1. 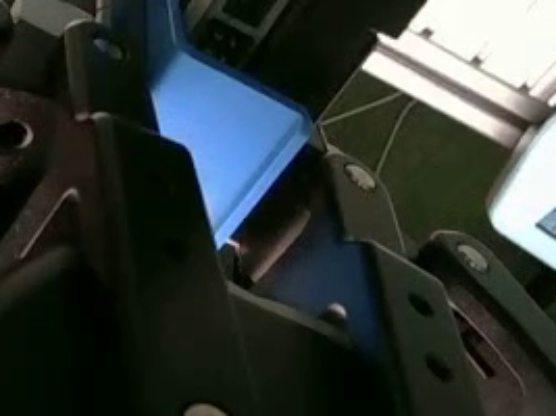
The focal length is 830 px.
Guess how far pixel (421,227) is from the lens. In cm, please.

177.5

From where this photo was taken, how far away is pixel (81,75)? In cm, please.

10.4

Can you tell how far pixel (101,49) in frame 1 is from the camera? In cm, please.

11.4

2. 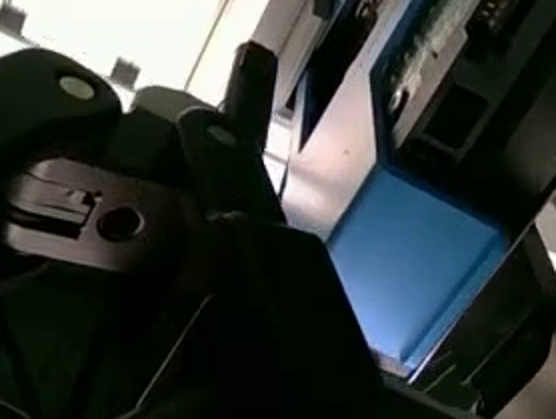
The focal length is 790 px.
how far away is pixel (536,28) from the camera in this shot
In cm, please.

9.7

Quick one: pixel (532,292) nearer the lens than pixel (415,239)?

No.

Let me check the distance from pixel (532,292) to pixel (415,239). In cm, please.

3.2

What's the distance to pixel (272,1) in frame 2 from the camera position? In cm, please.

24.8

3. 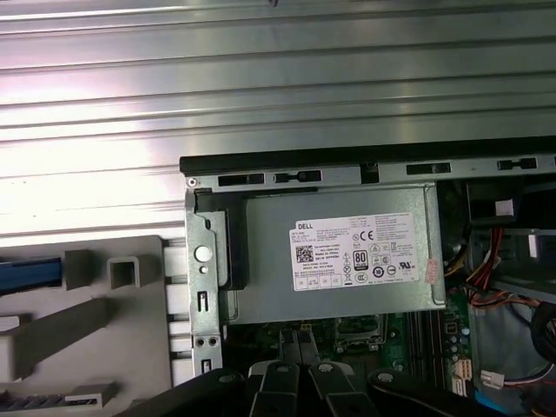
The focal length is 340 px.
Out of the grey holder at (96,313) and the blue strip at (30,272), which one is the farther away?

grey holder

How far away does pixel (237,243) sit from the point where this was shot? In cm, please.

20.0

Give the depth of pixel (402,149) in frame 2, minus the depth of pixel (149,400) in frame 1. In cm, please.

3.9

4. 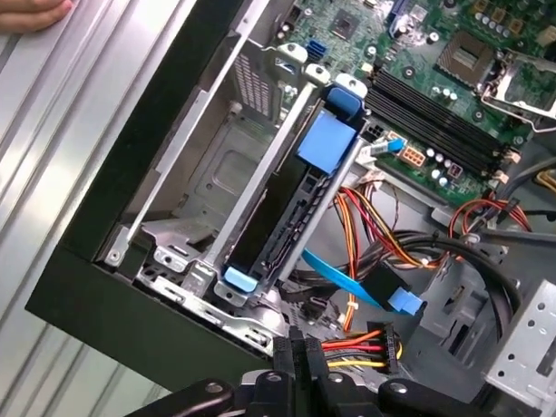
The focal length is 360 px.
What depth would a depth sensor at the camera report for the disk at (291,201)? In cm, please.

18.9

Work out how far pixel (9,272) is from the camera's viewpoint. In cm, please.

34.0

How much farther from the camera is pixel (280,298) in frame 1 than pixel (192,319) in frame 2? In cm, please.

2.6

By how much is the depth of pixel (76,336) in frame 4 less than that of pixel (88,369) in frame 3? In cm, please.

18.8

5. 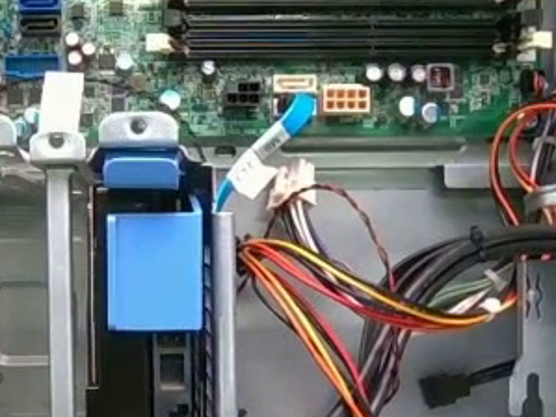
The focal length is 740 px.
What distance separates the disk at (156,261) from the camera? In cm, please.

16.2

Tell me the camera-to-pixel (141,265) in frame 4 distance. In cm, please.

17.3

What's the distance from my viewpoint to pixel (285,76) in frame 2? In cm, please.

22.7

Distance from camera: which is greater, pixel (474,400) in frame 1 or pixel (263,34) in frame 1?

pixel (263,34) in frame 1

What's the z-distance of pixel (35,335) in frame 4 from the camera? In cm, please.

34.2

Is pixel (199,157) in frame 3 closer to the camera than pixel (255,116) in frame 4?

Yes.

